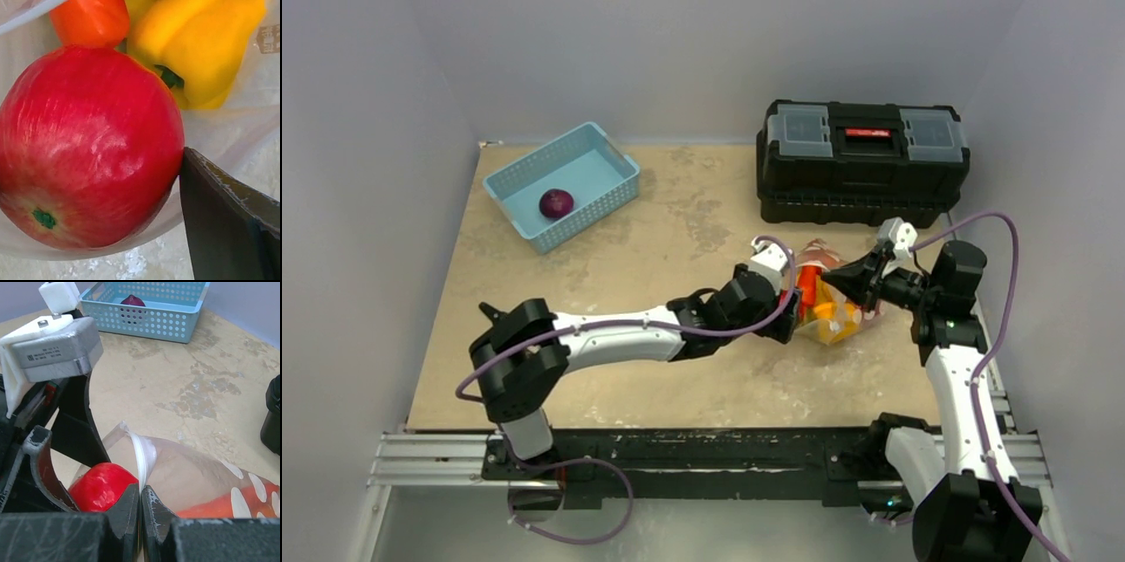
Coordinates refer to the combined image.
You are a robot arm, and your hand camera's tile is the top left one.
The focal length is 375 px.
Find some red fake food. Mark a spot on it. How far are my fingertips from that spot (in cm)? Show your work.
Where the fingertips would meet: at (84, 155), depth ≈ 14.8 cm
Red fake food: at (82, 136), depth ≈ 11.5 cm
Forward = object depth − fingertip depth = 11.5 − 14.8 = -3.3 cm
Right of the fingertips ≈ 0.1 cm
Down from the fingertips ≈ -1.1 cm
Distance = √(forward² + right² + down²) = √((-3.3)² + 0.1² + (-1.1)²) = 3.5 cm
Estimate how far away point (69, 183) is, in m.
0.115
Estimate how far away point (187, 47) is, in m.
0.203
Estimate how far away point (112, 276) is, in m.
0.255
